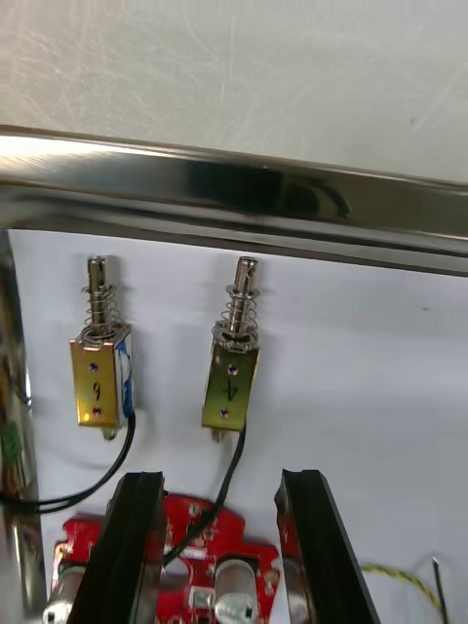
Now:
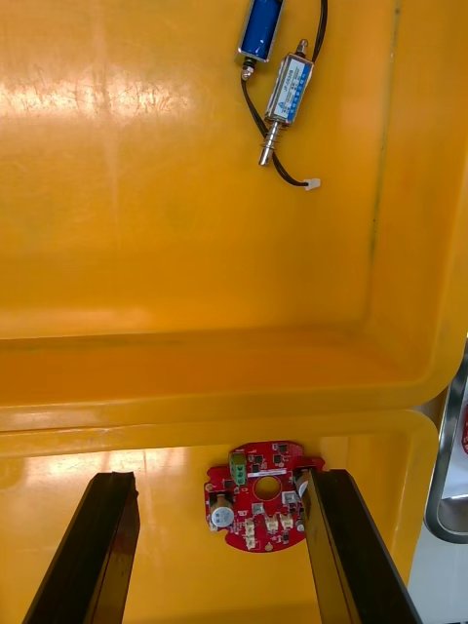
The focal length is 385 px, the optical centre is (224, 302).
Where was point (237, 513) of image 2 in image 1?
out of view
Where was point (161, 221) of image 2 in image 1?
out of view
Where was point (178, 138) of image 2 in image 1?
out of view
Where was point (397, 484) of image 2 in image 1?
out of view
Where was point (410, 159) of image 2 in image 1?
out of view
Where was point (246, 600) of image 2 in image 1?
out of view
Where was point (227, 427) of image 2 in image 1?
out of view
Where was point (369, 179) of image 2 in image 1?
out of view
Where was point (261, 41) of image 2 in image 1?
out of view
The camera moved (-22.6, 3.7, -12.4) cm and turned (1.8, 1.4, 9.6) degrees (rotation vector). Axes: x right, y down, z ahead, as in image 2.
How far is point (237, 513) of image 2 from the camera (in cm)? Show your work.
Same point in image 1: out of view, so can't triangulate
Depth ≈ 27.8 cm
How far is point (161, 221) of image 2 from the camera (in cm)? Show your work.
Same point in image 1: out of view, so can't triangulate
Depth ≈ 21.9 cm
